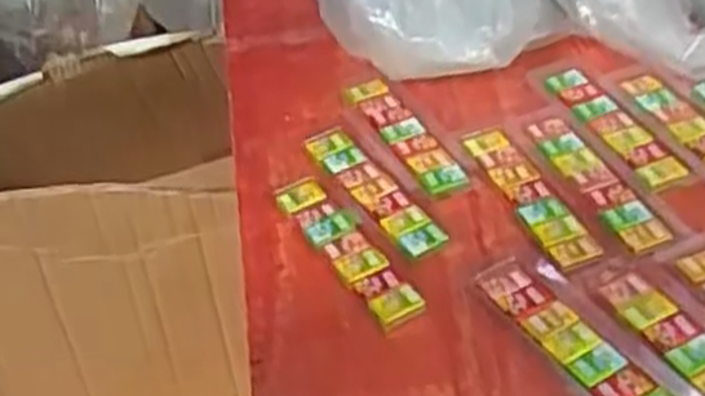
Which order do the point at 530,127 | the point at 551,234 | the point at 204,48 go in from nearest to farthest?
1. the point at 551,234
2. the point at 530,127
3. the point at 204,48

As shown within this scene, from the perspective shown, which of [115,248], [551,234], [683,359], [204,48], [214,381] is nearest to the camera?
[683,359]

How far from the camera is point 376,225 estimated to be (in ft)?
1.80

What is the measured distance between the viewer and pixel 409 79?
63.5 centimetres

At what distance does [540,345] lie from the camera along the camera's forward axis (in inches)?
18.96

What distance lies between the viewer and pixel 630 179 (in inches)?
22.34

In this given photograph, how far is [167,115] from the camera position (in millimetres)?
1107

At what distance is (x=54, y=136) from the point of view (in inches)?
44.97

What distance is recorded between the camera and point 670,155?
57.8cm

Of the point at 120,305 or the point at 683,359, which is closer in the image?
the point at 683,359

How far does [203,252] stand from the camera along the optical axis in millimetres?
763

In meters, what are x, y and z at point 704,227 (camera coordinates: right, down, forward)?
(0.187, 0.016, 0.528)

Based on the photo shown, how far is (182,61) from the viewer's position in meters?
1.08

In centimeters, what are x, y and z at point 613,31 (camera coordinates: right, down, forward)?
(17.0, -10.8, 64.7)

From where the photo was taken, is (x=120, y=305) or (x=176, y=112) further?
(x=176, y=112)

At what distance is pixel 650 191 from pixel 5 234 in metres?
0.46

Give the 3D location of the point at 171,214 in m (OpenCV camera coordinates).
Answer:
(-0.135, 0.012, 0.730)

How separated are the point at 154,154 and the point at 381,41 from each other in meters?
0.60

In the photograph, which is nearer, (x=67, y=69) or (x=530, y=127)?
(x=530, y=127)

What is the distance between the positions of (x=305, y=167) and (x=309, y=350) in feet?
0.45

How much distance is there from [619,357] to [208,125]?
736mm

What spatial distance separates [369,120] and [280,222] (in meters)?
0.10

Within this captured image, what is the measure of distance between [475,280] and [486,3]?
27.2 centimetres
